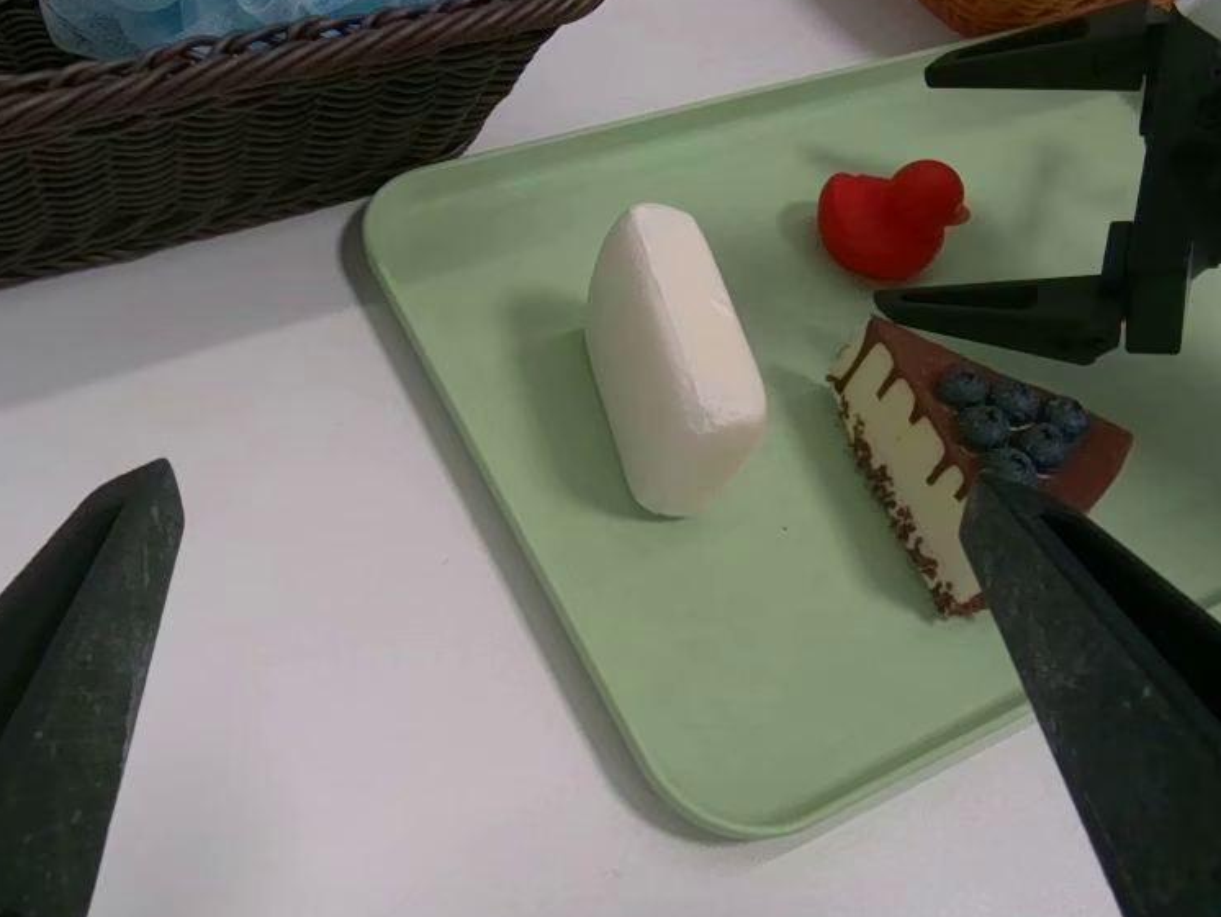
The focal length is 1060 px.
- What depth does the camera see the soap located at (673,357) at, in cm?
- 30.5 centimetres or so.
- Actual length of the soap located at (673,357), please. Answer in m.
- 0.094 metres.
